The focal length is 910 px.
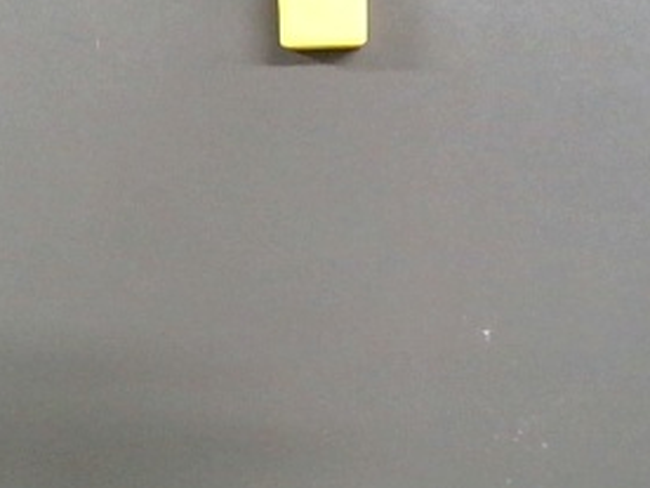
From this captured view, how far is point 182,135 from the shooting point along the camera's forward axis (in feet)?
1.89

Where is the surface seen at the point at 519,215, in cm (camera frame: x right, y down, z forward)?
(12.3, -1.8, 58.4)

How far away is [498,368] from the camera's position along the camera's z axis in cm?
60.0

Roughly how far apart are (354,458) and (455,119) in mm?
232

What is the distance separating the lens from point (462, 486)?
61.3 cm

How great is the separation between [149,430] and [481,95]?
0.31 m

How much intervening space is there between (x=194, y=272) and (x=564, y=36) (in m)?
0.28

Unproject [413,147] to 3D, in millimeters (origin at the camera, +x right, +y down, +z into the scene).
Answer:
(55, -61, 577)

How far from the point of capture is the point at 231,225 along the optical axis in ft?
1.92

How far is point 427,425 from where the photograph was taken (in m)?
0.61

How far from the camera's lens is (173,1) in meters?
0.56

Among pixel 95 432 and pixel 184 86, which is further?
pixel 95 432

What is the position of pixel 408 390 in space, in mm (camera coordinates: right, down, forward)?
(54, 95, 603)

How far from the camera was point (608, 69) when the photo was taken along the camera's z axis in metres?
0.57

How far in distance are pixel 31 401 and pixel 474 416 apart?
29.5 cm

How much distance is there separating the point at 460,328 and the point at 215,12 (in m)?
0.25

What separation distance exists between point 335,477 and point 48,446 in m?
0.20

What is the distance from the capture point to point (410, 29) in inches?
22.26

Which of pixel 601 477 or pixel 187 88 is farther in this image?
pixel 601 477

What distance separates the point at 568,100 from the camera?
572mm
